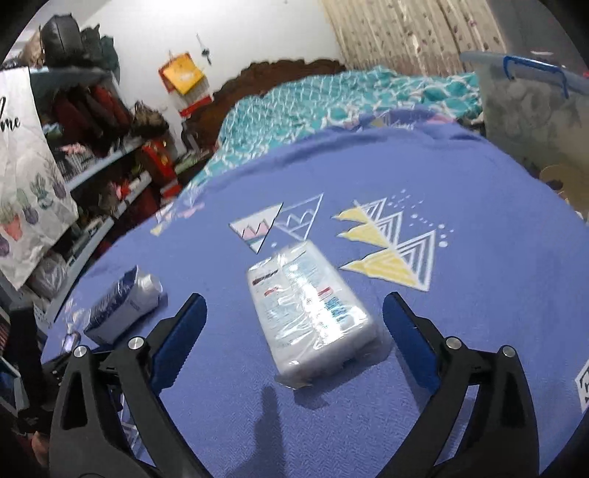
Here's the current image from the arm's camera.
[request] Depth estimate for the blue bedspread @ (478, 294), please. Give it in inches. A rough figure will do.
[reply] 5 in
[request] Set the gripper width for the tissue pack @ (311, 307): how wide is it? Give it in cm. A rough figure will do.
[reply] 6 cm
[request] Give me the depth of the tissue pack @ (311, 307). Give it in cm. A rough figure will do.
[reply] 13 cm
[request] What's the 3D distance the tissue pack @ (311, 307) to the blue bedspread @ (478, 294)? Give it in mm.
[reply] 122 mm
